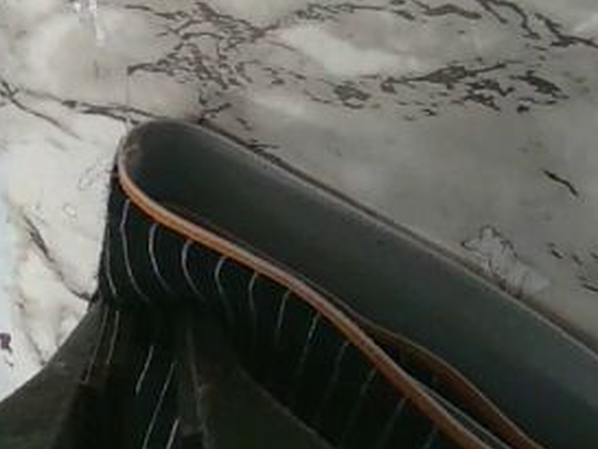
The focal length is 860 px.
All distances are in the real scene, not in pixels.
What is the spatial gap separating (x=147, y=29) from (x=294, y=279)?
0.046 metres

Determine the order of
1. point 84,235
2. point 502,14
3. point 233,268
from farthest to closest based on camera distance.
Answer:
point 84,235
point 233,268
point 502,14

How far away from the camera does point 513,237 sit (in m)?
0.121

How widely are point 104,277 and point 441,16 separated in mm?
69

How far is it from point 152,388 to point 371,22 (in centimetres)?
7.1

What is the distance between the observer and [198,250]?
131mm

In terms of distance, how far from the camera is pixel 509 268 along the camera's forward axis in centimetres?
12.3

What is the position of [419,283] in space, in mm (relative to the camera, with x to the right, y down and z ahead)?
(17, 9, 128)

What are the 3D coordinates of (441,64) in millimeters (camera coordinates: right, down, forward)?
(18, -21, 115)

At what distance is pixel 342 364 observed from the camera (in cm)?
12.5

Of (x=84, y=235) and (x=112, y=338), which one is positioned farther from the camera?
(x=84, y=235)

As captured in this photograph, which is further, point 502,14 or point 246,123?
point 246,123

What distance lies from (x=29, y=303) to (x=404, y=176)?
91mm

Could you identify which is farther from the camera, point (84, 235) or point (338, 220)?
point (84, 235)

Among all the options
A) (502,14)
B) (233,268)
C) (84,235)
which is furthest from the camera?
(84,235)

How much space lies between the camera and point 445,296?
12.8cm

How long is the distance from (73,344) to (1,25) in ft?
0.211

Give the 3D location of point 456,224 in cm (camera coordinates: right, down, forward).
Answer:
(2.2, 0.0, 12.4)

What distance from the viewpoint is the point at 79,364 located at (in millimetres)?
108

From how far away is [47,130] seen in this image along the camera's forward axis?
0.503 ft

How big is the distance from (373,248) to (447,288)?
0.039 ft

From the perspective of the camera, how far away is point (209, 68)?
0.132 m

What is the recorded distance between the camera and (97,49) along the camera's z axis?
140mm
